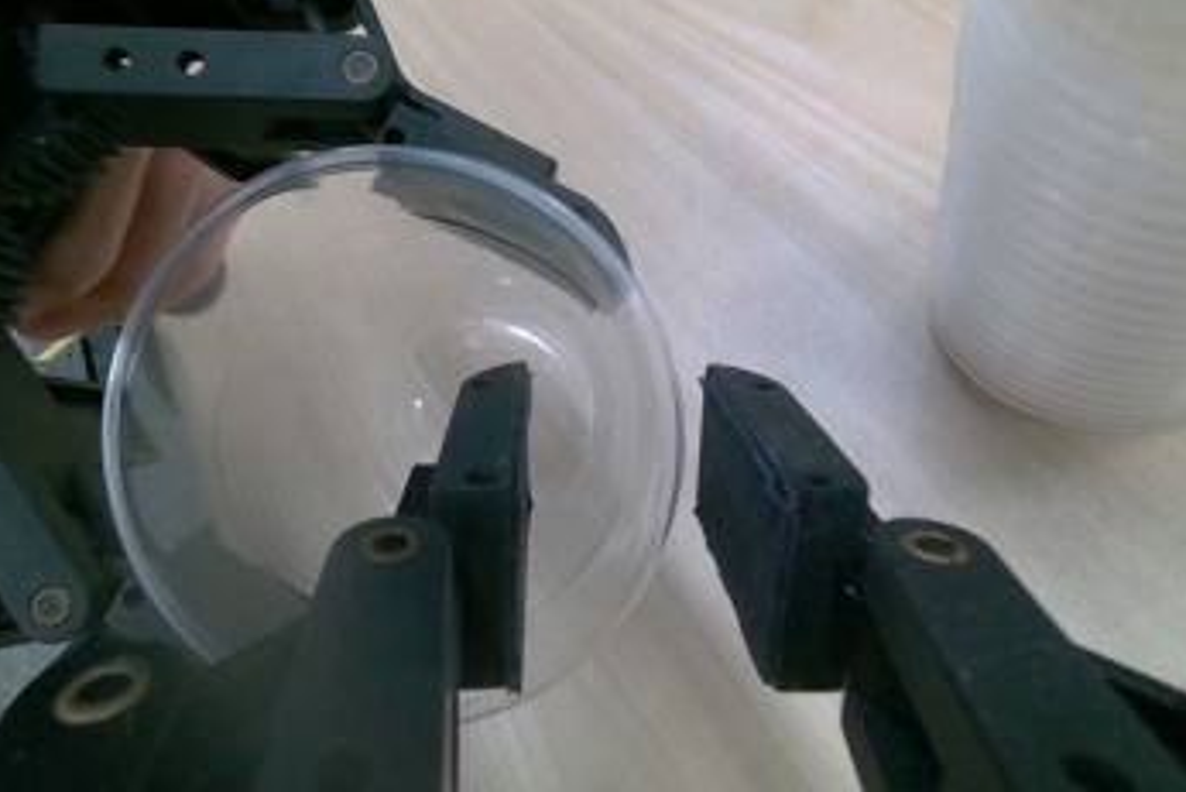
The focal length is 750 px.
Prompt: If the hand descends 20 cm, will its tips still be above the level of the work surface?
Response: Nope

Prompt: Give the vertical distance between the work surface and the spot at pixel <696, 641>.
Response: About 0.0 cm

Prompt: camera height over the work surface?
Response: About 17.9 cm

